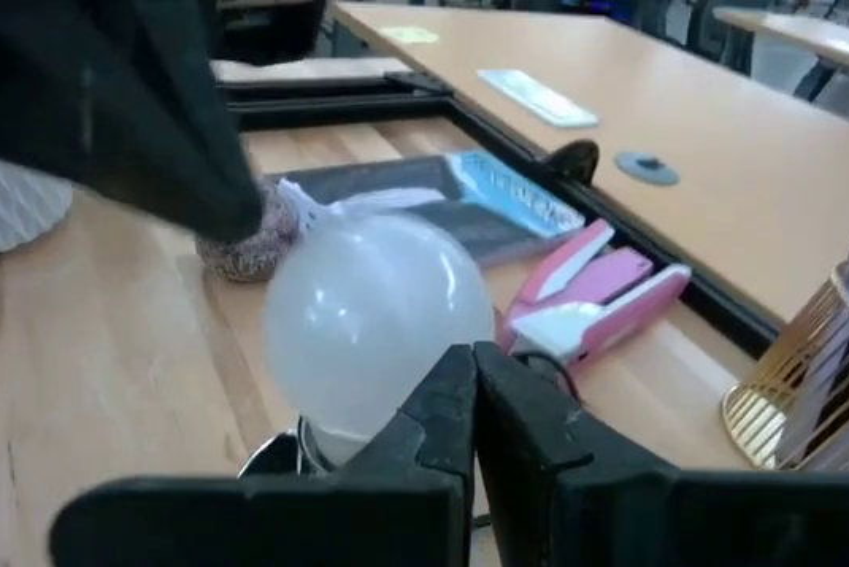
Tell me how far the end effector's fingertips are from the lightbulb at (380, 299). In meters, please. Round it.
About 0.03 m.
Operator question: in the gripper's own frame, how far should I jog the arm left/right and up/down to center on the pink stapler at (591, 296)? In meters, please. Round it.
Go 0.09 m right and 0.06 m down.
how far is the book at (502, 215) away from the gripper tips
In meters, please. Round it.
0.31 m in a straight line.
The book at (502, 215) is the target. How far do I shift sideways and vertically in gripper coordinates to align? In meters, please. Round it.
Move 0.05 m right and 0.04 m down.
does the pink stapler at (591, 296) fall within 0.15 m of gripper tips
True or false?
False.
